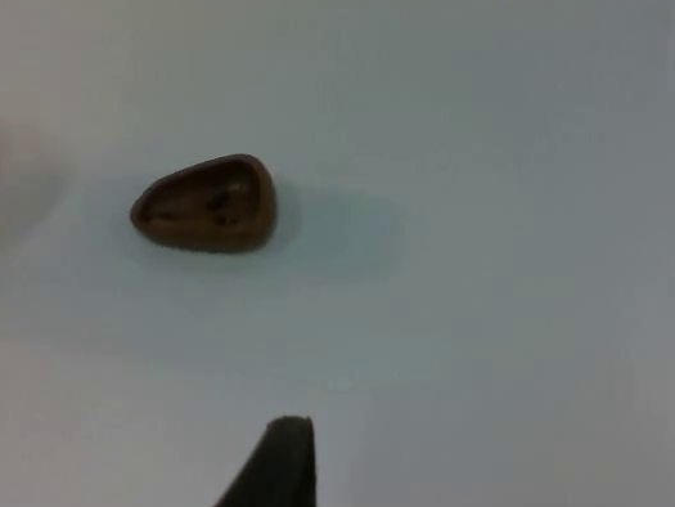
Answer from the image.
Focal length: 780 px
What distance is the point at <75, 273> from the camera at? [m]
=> 0.506 m
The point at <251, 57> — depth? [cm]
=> 65.3 cm
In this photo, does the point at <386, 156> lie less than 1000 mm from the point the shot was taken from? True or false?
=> true
